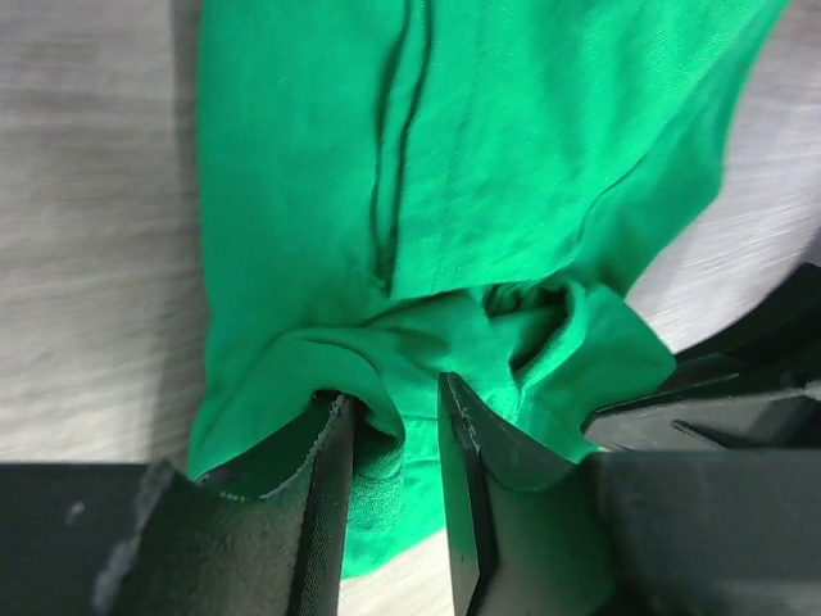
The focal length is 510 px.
With 0.06 m more along my pointing direction, would I still be short of the green cloth at column 443, row 182? Reply YES or NO.
=> NO
What left-right shift would put the TCP in line with the green cloth at column 443, row 182?
=> Right by 0.013 m
